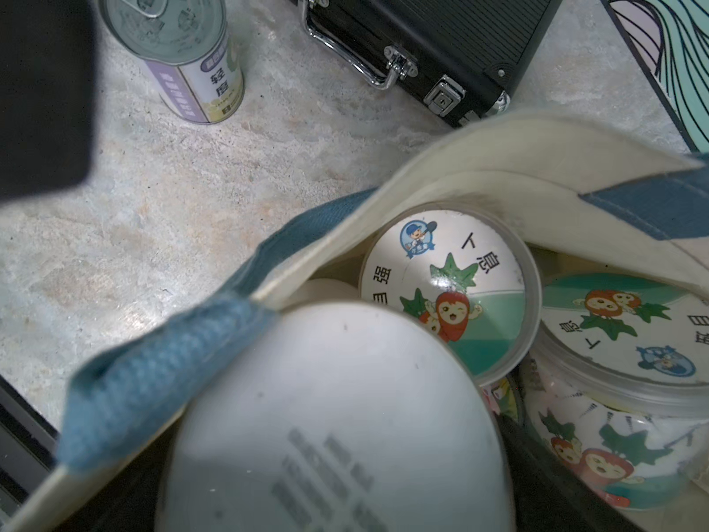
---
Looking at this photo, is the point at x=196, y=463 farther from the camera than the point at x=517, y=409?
no
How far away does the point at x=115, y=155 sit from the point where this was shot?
24.9 cm
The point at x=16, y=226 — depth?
23.2 cm
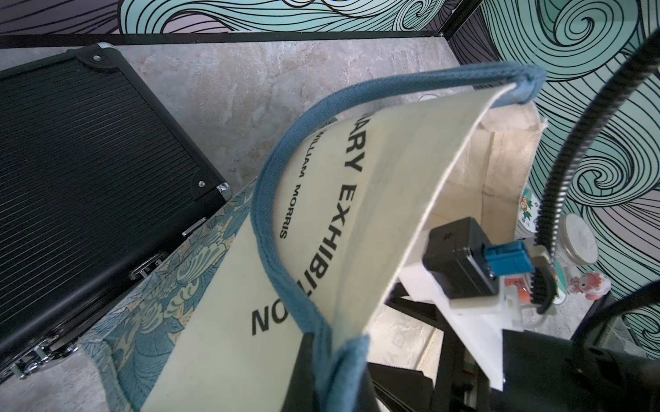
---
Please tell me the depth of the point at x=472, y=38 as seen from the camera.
62.9 cm
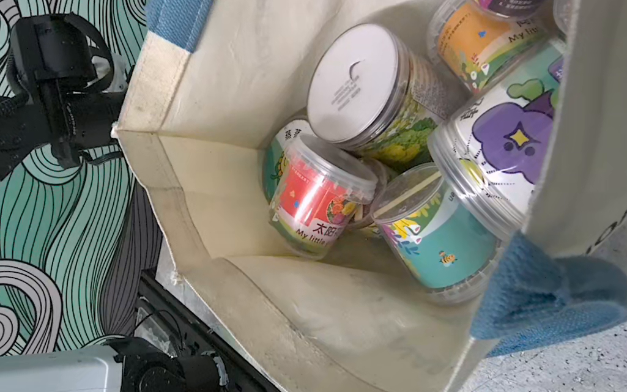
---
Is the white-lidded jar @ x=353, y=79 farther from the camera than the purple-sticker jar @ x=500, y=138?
yes
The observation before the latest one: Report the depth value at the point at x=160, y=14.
34.1 cm
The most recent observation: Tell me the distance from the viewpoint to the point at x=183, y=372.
48.2 cm
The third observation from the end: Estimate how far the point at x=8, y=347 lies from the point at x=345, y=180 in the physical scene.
30.9 cm
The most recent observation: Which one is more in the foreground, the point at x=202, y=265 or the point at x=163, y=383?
the point at x=202, y=265
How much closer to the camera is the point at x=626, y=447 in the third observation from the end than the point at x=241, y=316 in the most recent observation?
9.5 cm
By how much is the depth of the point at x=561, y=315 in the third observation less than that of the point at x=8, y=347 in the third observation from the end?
8.0 cm
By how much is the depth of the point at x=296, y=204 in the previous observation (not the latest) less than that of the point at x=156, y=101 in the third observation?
14.6 cm
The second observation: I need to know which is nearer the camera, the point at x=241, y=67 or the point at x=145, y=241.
the point at x=145, y=241
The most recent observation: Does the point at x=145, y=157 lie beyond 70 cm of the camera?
no
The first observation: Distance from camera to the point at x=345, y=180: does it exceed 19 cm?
yes
